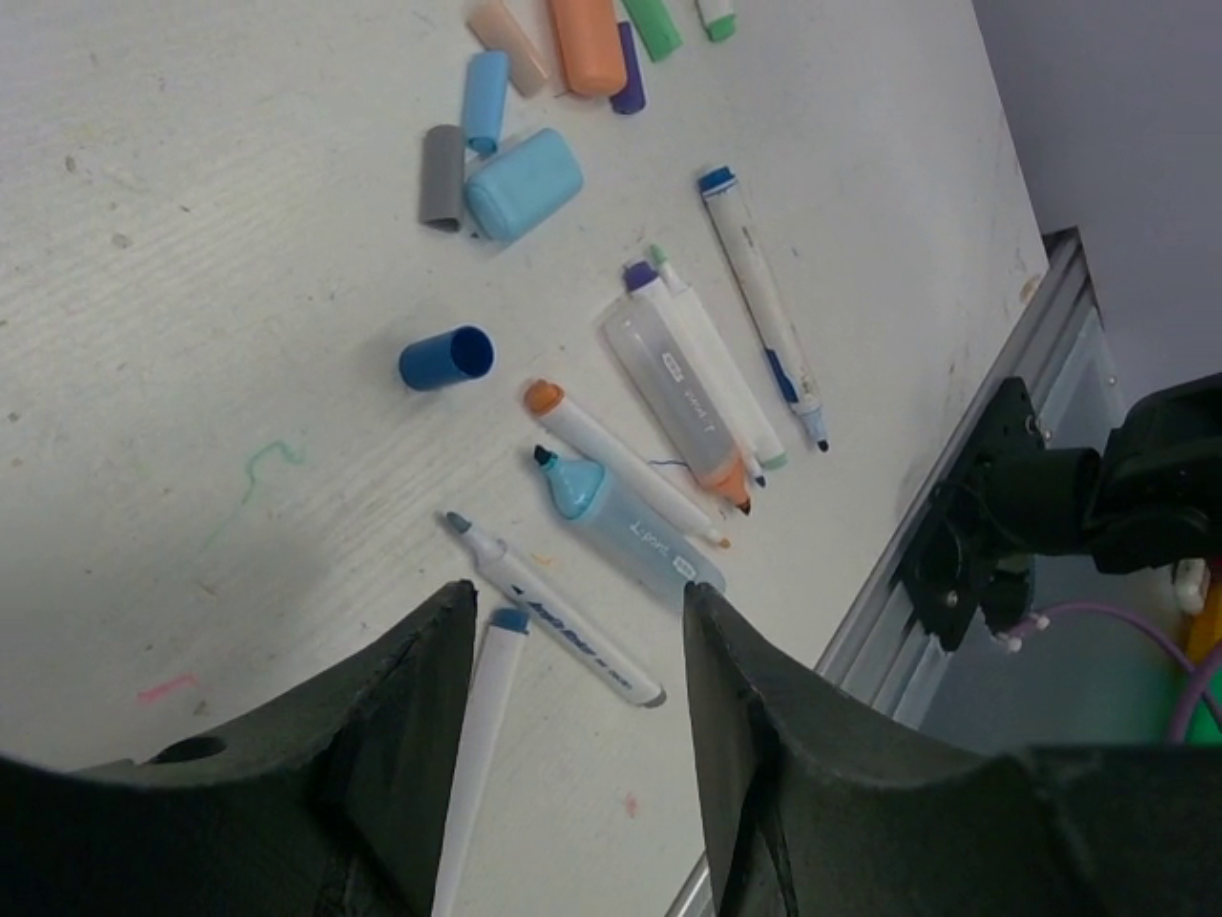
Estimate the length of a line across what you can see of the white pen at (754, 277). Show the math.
Physical size: about 13.8 cm
Opposite edges: (712, 170), (824, 450)
Size in pixels = sqrt((824 - 712)^2 + (450 - 170)^2) = 302 px
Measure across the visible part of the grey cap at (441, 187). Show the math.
Physical size: about 3.3 cm
Opposite edges: (439, 227), (446, 124)
Size in pixels = sqrt((446 - 439)^2 + (227 - 124)^2) = 103 px
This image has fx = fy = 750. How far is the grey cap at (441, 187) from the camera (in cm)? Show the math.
Depth = focal length * physical size / size in pixels = 750 * 3.3 / 103 = 24.0 cm
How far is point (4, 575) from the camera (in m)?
0.161
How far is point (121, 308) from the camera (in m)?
0.177
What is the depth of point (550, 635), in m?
0.257
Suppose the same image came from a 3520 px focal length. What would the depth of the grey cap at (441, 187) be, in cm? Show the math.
Depth = focal length * physical size / size in pixels = 3520 * 3.3 / 103 = 112.8 cm
